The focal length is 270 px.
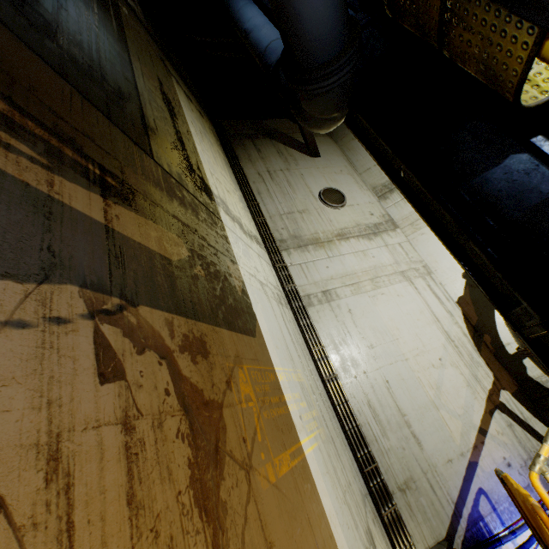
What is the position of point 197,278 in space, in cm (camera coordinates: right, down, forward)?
(-75, 4, 266)

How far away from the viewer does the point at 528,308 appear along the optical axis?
60.7 inches

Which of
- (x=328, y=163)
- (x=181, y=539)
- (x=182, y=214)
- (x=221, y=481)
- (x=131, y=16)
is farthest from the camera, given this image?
(x=328, y=163)

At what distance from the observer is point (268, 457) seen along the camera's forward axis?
2.23 metres

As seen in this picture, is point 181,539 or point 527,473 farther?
point 527,473

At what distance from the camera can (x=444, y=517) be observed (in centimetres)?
424

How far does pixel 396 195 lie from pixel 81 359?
28.4ft

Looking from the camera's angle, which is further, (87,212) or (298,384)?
(298,384)

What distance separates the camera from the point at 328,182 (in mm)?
8320

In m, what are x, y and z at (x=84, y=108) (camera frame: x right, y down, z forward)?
(-1.62, -1.42, 2.34)

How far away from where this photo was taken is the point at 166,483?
4.35 feet

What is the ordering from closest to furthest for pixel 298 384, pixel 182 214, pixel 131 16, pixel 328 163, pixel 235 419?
1. pixel 235 419
2. pixel 182 214
3. pixel 298 384
4. pixel 131 16
5. pixel 328 163

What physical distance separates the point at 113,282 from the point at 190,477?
117 centimetres

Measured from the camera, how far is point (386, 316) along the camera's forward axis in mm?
6051

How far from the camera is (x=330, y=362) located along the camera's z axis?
5.19 metres

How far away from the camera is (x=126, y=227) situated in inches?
80.4

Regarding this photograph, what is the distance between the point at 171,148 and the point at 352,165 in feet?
22.3

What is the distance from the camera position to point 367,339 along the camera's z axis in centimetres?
567

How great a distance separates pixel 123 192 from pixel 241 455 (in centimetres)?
220

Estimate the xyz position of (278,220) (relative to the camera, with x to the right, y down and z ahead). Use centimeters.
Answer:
(10, -140, 707)

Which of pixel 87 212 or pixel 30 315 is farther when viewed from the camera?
pixel 87 212

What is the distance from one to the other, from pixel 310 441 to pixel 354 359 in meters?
2.49

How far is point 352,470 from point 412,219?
637 cm
